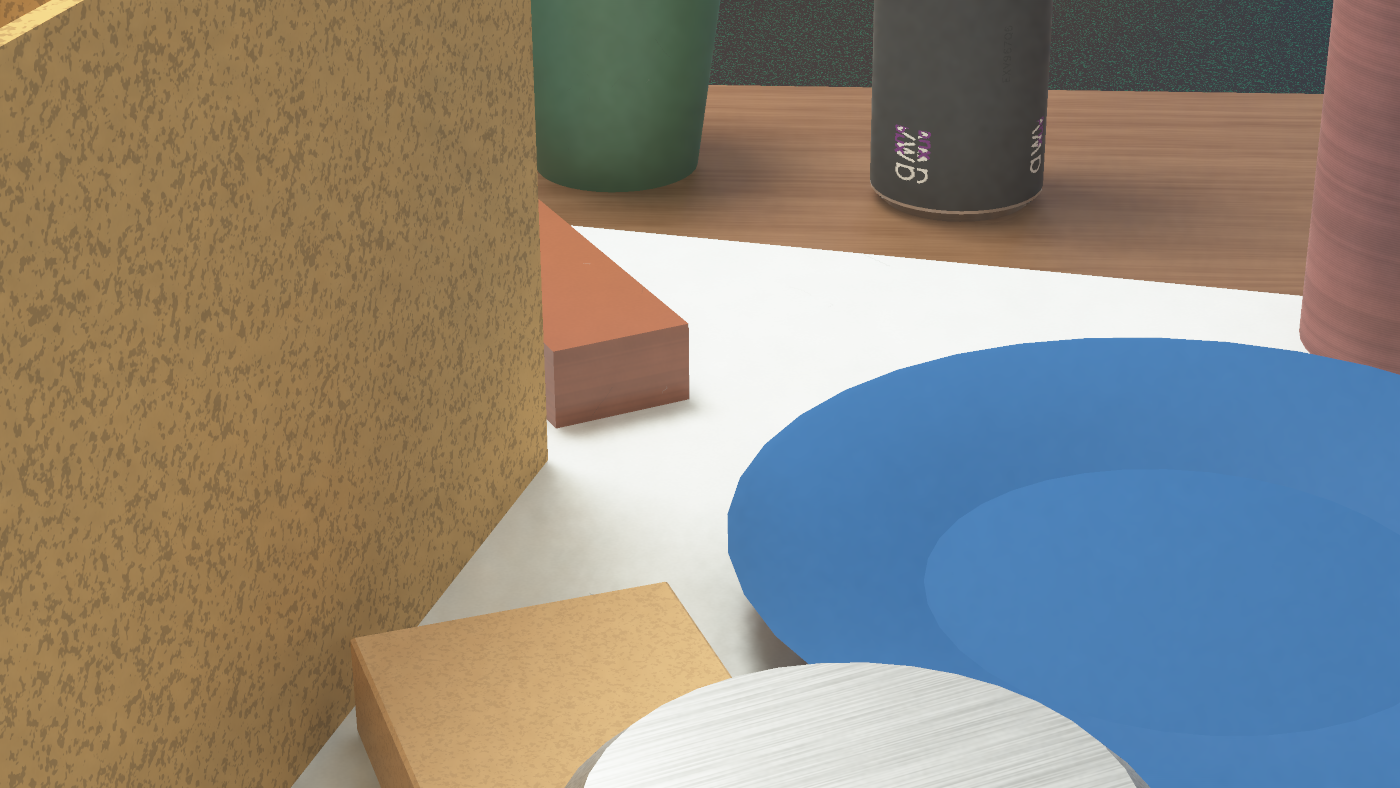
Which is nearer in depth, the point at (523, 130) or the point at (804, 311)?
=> the point at (523, 130)
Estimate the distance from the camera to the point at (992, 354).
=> roughly 622 mm
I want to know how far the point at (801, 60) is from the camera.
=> roughly 3284 mm
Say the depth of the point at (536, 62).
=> roughly 768 mm
